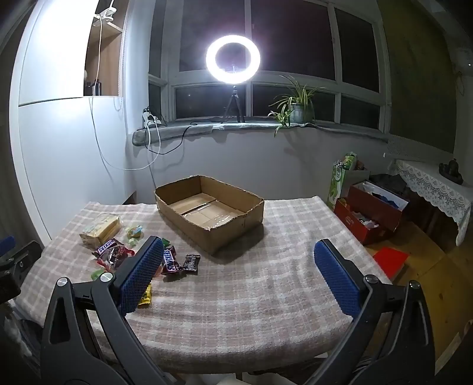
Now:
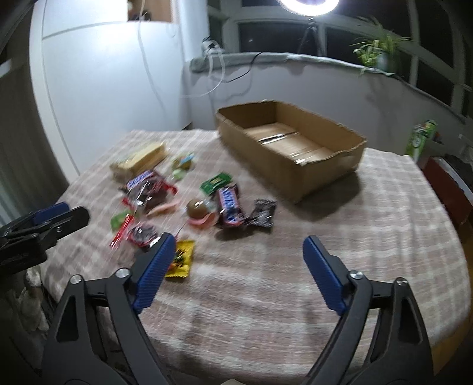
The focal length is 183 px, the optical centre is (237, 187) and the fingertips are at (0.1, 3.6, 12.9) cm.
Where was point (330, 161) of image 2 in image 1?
[231, 223]
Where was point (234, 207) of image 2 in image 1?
[172, 261]
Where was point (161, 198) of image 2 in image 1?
[124, 259]
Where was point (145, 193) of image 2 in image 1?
[114, 256]
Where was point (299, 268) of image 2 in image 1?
[217, 292]
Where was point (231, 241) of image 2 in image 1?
[173, 281]
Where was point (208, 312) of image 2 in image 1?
[166, 322]
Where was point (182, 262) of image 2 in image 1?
[145, 296]
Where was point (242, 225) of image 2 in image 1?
[178, 271]
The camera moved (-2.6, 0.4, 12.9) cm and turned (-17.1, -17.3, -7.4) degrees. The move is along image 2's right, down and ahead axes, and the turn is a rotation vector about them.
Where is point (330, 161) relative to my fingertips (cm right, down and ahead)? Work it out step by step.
In image 1: (231, 223)
Lens distortion: too large to triangulate
Depth ≈ 19.5 cm
Right of the camera ≈ 11.0 cm
Down from the camera ≈ -3.0 cm
Offset = (right, down, depth) − fingertips = (11.0, -3.0, 19.5) − (0.1, 3.6, 12.9) = (10.9, -6.6, 6.6) cm
Is that point where the fingertips would close? no
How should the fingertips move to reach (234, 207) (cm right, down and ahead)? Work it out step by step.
In image 1: (172, 261)
Lens distortion: too large to triangulate
Depth ≈ 20.5 cm
Right of the camera = (x − centre x) × depth / focal length = (234 − 237) × 20.5 / 183 = -0.3 cm
Down from the camera = (y − centre y) × depth / focal length = (207 − 187) × 20.5 / 183 = 2.2 cm
Offset = (right, down, depth) − fingertips = (-0.3, 2.2, 20.5) − (0.1, 3.6, 12.9) = (-0.4, -1.4, 7.6) cm
Is that point where the fingertips would close? no
